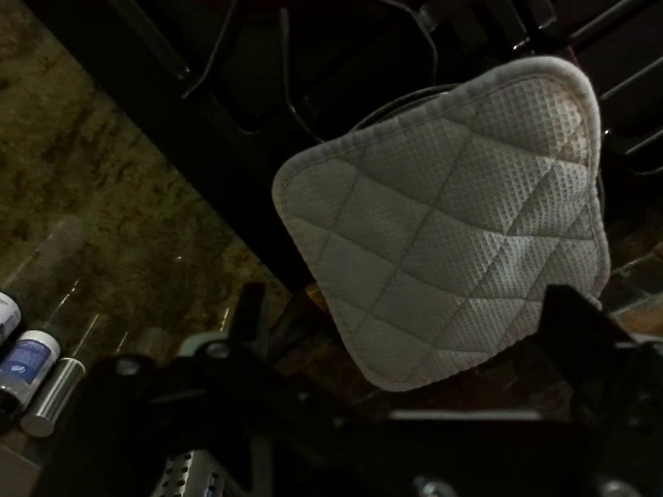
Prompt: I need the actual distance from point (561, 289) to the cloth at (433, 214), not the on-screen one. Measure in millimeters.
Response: roughly 165 mm

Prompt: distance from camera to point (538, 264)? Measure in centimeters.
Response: Approximately 33.5 cm.

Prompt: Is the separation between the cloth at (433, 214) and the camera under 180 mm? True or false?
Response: False.

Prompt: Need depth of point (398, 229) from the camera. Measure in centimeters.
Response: Close to 32.6 cm.

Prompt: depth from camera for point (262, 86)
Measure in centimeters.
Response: 38.3 cm, roughly.

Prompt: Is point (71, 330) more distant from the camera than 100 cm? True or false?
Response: False.

